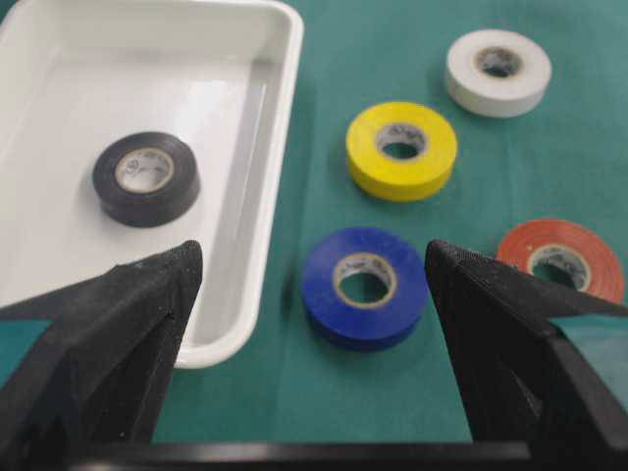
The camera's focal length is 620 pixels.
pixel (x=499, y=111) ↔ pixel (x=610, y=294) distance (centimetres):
16
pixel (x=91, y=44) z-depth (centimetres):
51
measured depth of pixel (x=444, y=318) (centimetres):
15
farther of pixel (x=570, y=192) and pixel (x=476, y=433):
pixel (x=570, y=192)
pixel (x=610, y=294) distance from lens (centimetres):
36
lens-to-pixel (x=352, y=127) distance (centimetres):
43
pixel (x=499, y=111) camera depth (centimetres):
46
